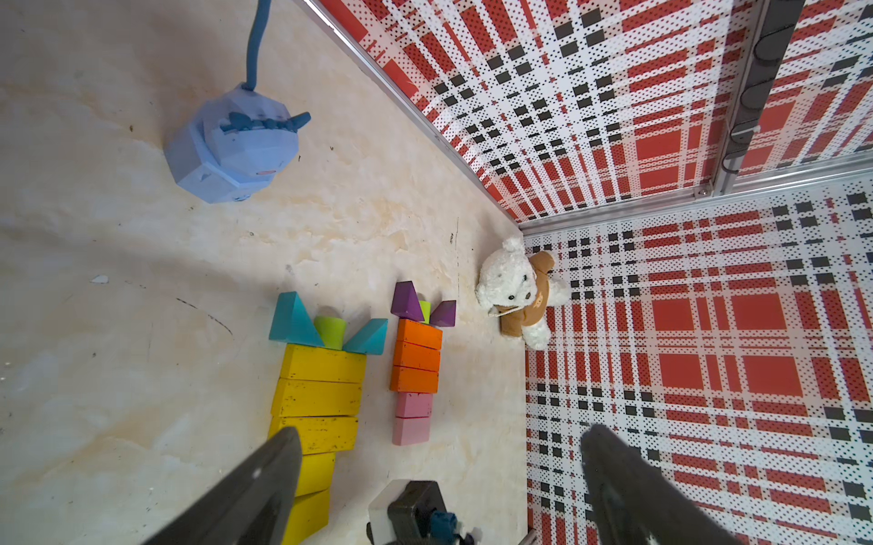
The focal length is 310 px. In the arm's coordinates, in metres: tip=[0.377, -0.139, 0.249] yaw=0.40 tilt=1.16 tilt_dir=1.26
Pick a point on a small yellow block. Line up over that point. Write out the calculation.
Small yellow block: at (307, 364)
Going straight down, the gripper lands at: (170, 402)
Error right in the image ≈ 0.097 m
Error up in the image ≈ 0.026 m
Image right, in the arm's axes = (cos(yaw), sin(yaw)) = (cos(0.40), sin(0.40)) = (0.921, 0.389)
Image up, in the arm's axes = (-sin(yaw), cos(yaw)) = (-0.389, 0.921)
Move = error right × image right + error up × image up = 0.097 × (0.921, 0.389) + 0.026 × (-0.389, 0.921) = (0.079, 0.062) m
Target = tip + move = (0.377, -0.139) + (0.079, 0.062) = (0.456, -0.077) m
Length of the move = √(0.079² + 0.062²) = 0.100 m
Lined up already (within 0.02 m)? 0.100 ≥ 0.02, so no
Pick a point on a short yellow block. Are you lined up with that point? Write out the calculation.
Short yellow block: at (325, 434)
Going straight down, the gripper lands at: (170, 402)
Error right in the image ≈ 0.129 m
Error up in the image ≈ -0.037 m
Image right, in the arm's axes = (cos(yaw), sin(yaw)) = (cos(0.40), sin(0.40)) = (0.921, 0.389)
Image up, in the arm's axes = (-sin(yaw), cos(yaw)) = (-0.389, 0.921)
Move = error right × image right + error up × image up = 0.129 × (0.921, 0.389) + (-0.037) × (-0.389, 0.921) = (0.133, 0.016) m
Target = tip + move = (0.377, -0.139) + (0.133, 0.016) = (0.510, -0.123) m
Length of the move = √(0.133² + 0.016²) = 0.134 m
Lined up (within 0.02 m)? 0.134 ≥ 0.02, so no
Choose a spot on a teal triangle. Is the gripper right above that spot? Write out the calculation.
Teal triangle: at (292, 330)
Going straight down, the gripper lands at: (170, 402)
Error right in the image ≈ 0.067 m
Error up in the image ≈ 0.053 m
Image right, in the arm's axes = (cos(yaw), sin(yaw)) = (cos(0.40), sin(0.40)) = (0.921, 0.389)
Image up, in the arm's axes = (-sin(yaw), cos(yaw)) = (-0.389, 0.921)
Move = error right × image right + error up × image up = 0.067 × (0.921, 0.389) + 0.053 × (-0.389, 0.921) = (0.041, 0.075) m
Target = tip + move = (0.377, -0.139) + (0.041, 0.075) = (0.418, -0.064) m
Length of the move = √(0.041² + 0.075²) = 0.085 m
Lined up (within 0.02 m)? 0.085 ≥ 0.02, so no
